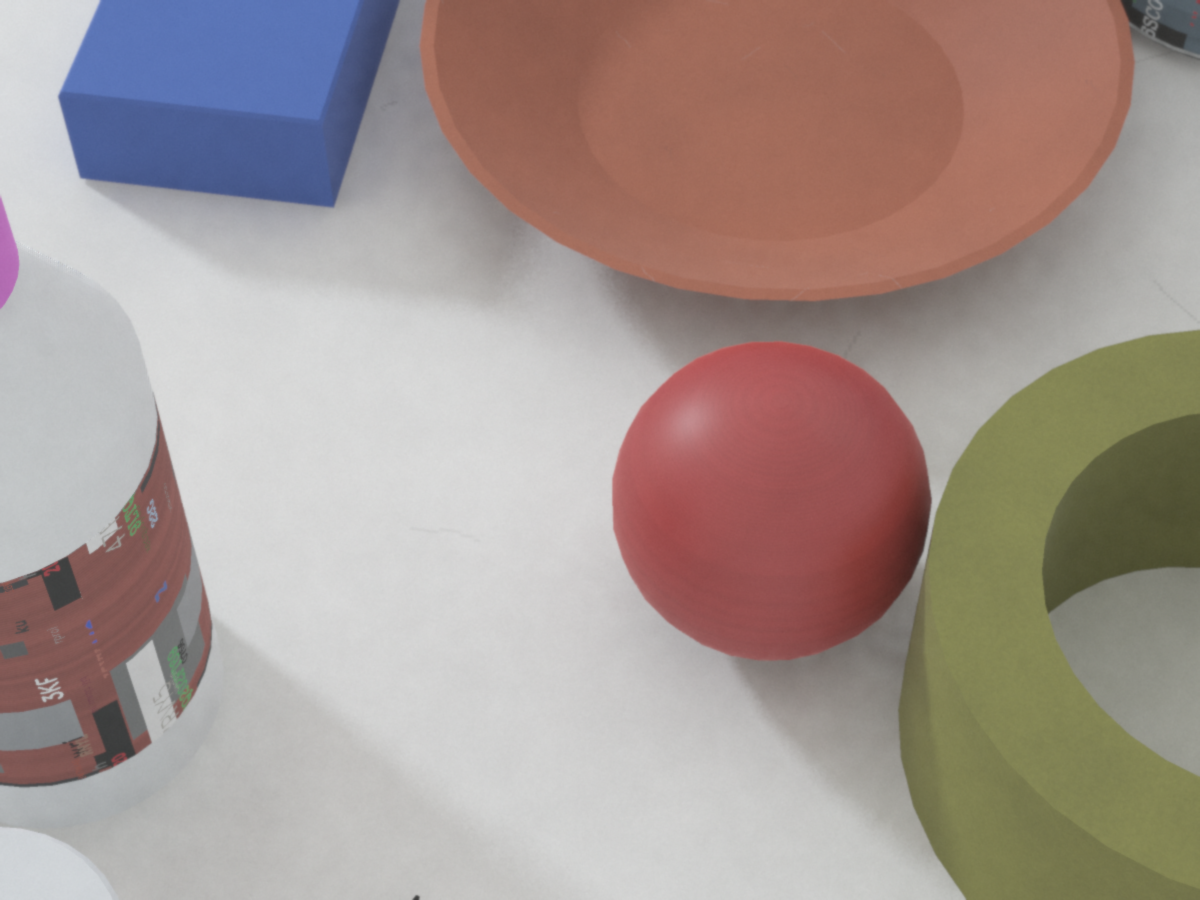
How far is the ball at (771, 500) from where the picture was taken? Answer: 0.364 metres.
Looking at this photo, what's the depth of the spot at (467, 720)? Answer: 0.398 metres.
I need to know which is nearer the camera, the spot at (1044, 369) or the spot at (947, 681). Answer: The spot at (947, 681).
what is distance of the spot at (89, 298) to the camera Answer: 0.332 metres.
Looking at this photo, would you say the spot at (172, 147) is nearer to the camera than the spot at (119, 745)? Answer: No.
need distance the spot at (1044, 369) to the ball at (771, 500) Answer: 0.106 metres.
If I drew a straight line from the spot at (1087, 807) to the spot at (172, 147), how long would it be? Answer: 0.243 metres.
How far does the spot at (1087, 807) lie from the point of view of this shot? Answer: 0.334 metres.
